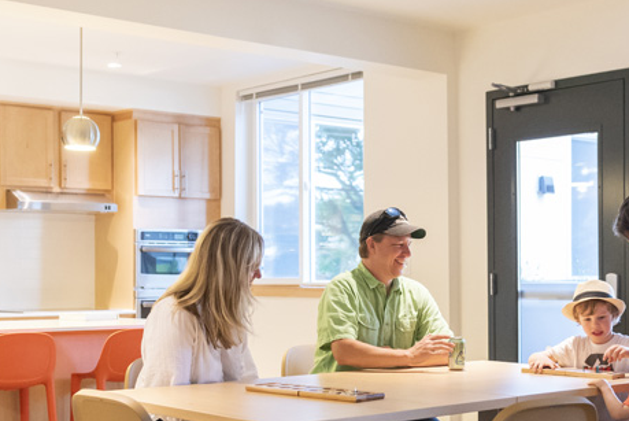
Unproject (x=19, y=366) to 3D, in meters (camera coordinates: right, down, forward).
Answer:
(-1.32, 0.70, 4.60)

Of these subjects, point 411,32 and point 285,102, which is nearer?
point 411,32

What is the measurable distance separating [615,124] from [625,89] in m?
0.18

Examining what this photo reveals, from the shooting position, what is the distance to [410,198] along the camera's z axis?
6.11 m

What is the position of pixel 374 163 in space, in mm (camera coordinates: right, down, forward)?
(373, -287, 6323)

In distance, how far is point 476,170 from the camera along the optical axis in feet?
19.2

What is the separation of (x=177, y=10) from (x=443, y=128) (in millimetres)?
1802

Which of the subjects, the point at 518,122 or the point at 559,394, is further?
the point at 518,122

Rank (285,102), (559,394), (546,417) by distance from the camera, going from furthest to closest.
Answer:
1. (285,102)
2. (559,394)
3. (546,417)

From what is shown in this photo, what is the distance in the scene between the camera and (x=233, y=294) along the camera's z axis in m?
3.10

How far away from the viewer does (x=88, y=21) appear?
4.71 meters

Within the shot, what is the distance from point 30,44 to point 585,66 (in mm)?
3346

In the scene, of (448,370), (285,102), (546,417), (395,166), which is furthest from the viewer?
(285,102)

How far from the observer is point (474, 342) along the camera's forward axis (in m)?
5.81

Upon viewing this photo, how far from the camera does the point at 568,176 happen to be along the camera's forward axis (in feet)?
17.7

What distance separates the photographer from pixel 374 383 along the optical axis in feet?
10.1

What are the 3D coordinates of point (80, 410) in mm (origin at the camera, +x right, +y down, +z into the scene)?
(-591, 505, 2572)

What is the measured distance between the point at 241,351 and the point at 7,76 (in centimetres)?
431

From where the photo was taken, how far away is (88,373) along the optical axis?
198 inches

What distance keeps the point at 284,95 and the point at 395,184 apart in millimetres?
1456

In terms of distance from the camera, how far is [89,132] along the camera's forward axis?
579cm

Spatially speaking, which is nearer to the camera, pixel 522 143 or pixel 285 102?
pixel 522 143

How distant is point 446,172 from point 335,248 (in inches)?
50.7
